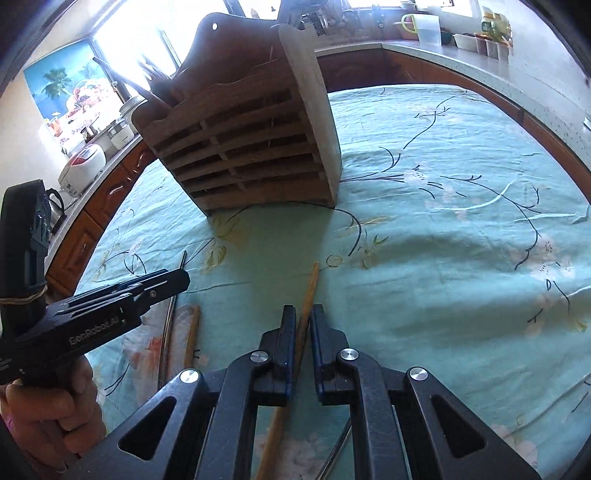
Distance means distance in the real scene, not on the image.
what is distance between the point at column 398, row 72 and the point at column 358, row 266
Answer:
979 millimeters
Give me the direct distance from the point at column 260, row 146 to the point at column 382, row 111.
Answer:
205 millimeters
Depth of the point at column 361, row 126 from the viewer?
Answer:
231 millimeters
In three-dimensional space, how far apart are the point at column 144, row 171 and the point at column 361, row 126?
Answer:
514 millimeters
